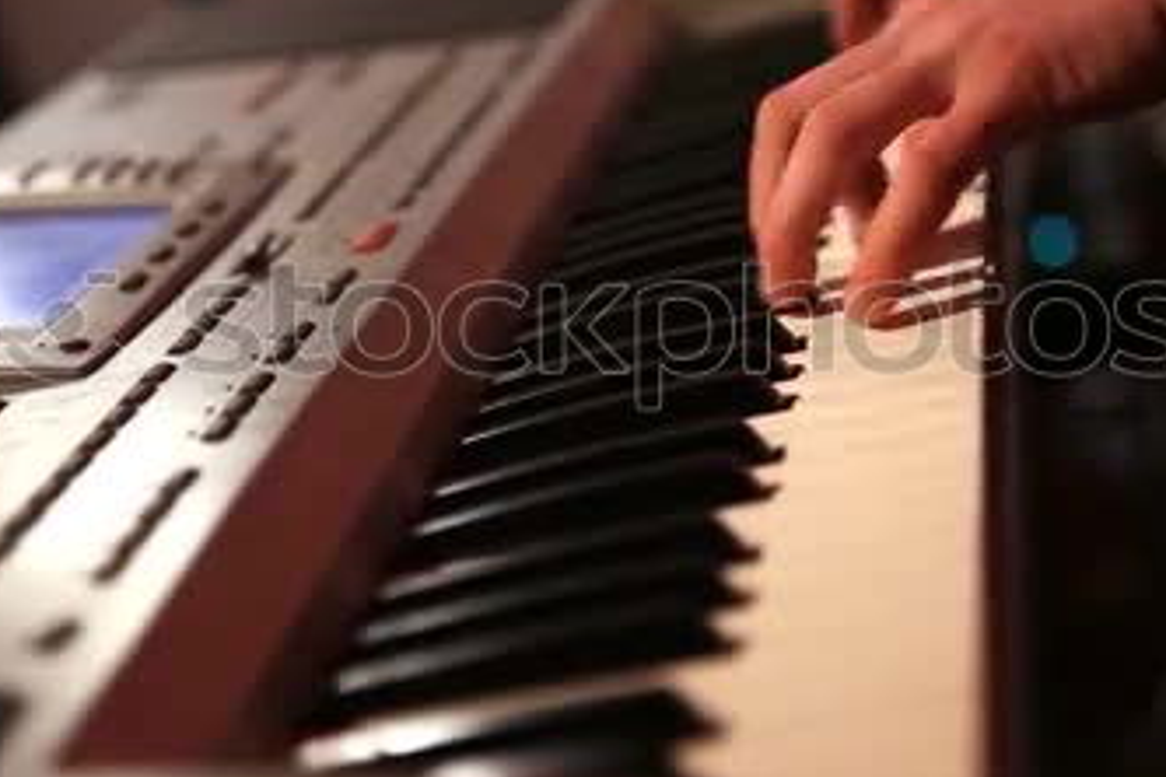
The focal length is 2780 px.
### How far is it from the black key at (530, 656) over to the point at (880, 383)? No need to be exact. Say it as you would aloud.
Twelve centimetres.

### From the viewpoint of this shot, is the point at (800, 411) under 100 centimetres away? Yes or no?
Yes.

### Compute the depth of the black key at (530, 656) in camera coordinates. No need to be exact. Say it as you would aloud.
Fifty-seven centimetres.

### Give the depth of the point at (204, 684) relative to the camera. No need to be exact. Say it as you would aloud.
Fifty-six centimetres.

### I want to know how far the point at (800, 411) is from the point at (204, 684). No need to be exact. Say it as you would aloud.
Sixteen centimetres.

### What distance is the point at (887, 351) from the camera at? No need to be exact. Say it as you would aloud.
Sixty-six centimetres.

### What is the depth value of the point at (880, 383)? No need to be exact. Say it as you would aloud.
Sixty-five centimetres.

